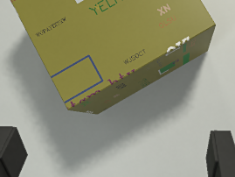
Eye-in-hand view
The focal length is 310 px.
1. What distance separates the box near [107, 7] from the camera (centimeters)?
Approximately 28.1 cm
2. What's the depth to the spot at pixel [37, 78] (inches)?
Approximately 15.4 in
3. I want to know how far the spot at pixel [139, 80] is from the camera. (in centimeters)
Approximately 31.0 cm
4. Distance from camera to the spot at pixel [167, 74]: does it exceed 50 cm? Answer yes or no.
No
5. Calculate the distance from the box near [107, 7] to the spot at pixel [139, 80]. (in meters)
Approximately 0.076 m
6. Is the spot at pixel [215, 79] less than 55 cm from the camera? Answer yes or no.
Yes
